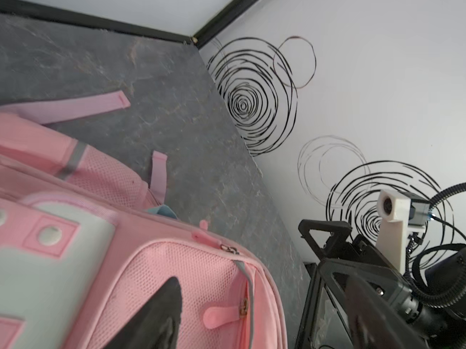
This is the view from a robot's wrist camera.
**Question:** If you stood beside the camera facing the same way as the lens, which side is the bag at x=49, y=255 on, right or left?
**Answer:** Left.

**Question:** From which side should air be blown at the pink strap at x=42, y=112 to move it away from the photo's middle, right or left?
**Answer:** Right.

